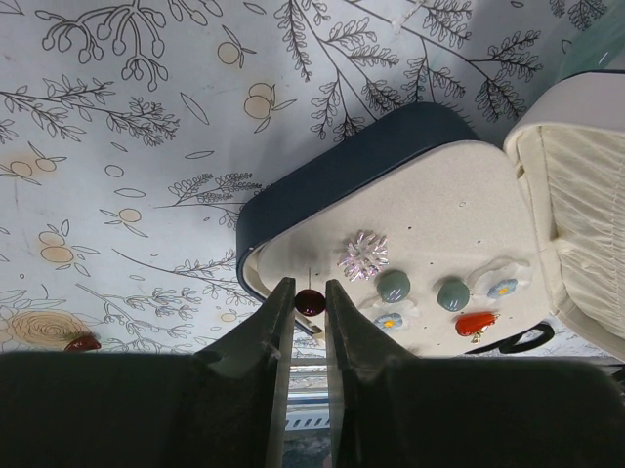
- Distance from camera to point 18,329 minus distance to point 18,44: what is it in metres?
= 0.092
- Who's farther from the camera here, point 579,254 or point 170,123?
= point 579,254
- how much further back is point 147,245 compared to point 469,189
Answer in metres.
= 0.042
- What's the z-distance of point 601,410 from the camera in metres?
= 0.031
- Q: distance between point 469,189 and point 579,254 in metres?
= 0.065
- Measure the straight-line distance from point 147,245 to point 601,410. Answer in metres.
= 0.174
